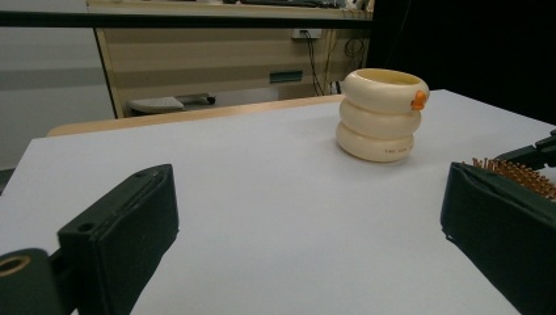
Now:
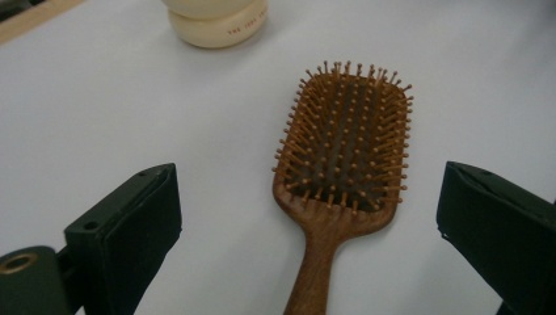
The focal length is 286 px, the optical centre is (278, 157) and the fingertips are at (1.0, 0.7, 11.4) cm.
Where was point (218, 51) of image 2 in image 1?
[369, 163]
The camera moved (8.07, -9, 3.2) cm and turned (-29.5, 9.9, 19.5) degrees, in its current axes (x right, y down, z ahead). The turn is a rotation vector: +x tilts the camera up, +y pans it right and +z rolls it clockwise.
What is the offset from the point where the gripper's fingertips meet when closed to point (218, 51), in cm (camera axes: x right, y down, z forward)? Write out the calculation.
In image 1: (369, 163)
Lens distortion: small
Corrected for the turn = (369, 163) rotated by (29.5, -9.9, -19.5) degrees = (296, -19)
Disparity in x = 296 - 218 = 78 px
Pixels from centre = 296 - 278 = 18 px
Depth = (focal length * move right - pixels from centre * move ahead) / disparity = (286 * 8.07 - 18 * 3.2) / 78 = (2308.02 - 57.6) / 78 = 2250.42 / 78 = 28.9 cm
Right of the camera = (x - centre x) * depth / focal length = (218 - 278) * 28.9 / 286 = -6.1 cm
Down from the camera = (y - centre y) * depth / focal length = (51 - 157) * 28.9 / 286 = -10.7 cm
Offset = (right, down, depth) - fingertips = (-6.1, -10.7, 28.9) - (1.0, 0.7, 11.4) = (-7.1, -11.4, 17.5) cm
Between the fingers? no
